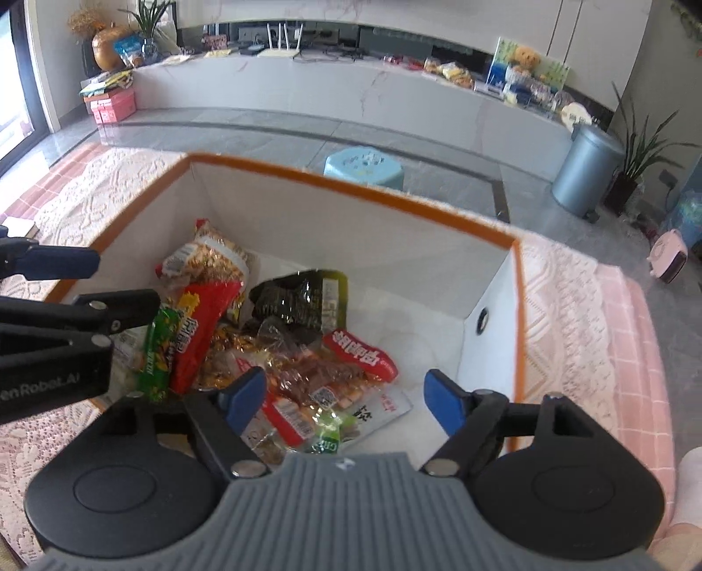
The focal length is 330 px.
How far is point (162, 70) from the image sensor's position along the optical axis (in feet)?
4.291

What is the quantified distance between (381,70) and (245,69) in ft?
2.210

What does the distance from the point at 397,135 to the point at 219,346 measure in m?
1.450

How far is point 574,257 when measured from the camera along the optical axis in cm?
39.2

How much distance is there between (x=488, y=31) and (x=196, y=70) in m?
1.483

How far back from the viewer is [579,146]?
3.389ft

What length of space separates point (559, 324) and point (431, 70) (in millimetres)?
1470

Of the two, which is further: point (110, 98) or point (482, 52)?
point (110, 98)

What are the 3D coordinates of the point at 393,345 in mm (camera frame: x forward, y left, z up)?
(286, -41, -43)

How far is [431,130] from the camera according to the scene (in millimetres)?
1360

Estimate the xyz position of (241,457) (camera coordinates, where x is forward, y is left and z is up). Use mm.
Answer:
(60, 22, -33)

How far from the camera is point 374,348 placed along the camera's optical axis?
0.272 meters

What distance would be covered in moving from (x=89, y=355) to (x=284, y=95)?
166.2 cm

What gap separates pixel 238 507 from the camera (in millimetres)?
46

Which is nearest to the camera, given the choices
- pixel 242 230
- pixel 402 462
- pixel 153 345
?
pixel 402 462

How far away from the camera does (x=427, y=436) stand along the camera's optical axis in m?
0.240

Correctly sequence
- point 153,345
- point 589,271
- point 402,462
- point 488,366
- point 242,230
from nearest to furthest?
1. point 402,462
2. point 153,345
3. point 488,366
4. point 242,230
5. point 589,271

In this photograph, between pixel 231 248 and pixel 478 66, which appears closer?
pixel 231 248

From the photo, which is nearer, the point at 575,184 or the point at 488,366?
the point at 488,366

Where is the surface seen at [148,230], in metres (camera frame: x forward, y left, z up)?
(0.238, 0.168, 0.055)

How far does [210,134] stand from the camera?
1.323 metres

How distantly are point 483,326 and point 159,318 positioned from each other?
0.244m

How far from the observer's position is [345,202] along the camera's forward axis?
24.8 centimetres
